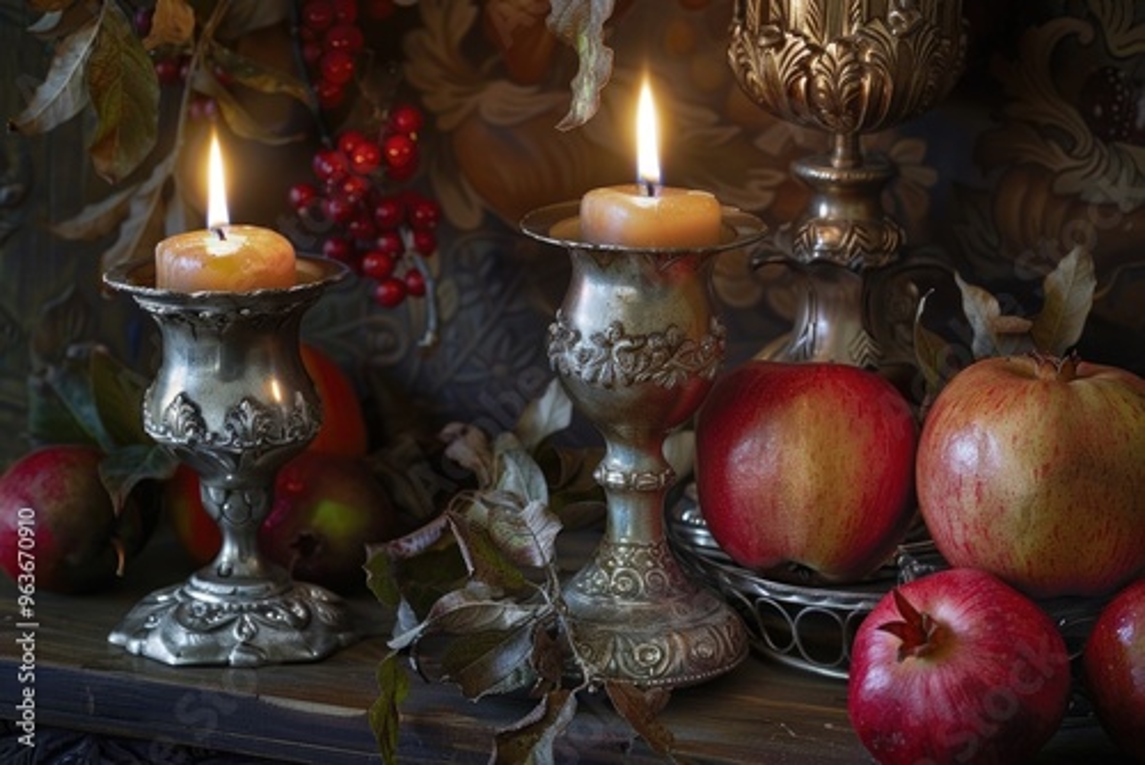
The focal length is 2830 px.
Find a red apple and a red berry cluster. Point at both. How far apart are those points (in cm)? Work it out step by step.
Red apple: at (807, 468), depth ≈ 103.3 cm
Red berry cluster: at (372, 207), depth ≈ 118.2 cm
Gap across the image ≈ 19.9 cm
Depth gap = 118.2 - 103.3 = 14.9 cm
Total distance = √(gap across the image² + depth gap²) = √(19.9² + 14.9²) = 24.9 cm
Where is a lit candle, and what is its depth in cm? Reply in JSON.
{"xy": [649, 202], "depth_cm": 100.7}
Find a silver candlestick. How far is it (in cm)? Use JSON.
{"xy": [637, 404], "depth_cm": 102.0}
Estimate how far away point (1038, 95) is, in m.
1.145
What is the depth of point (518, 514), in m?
1.032
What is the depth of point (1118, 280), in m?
1.147
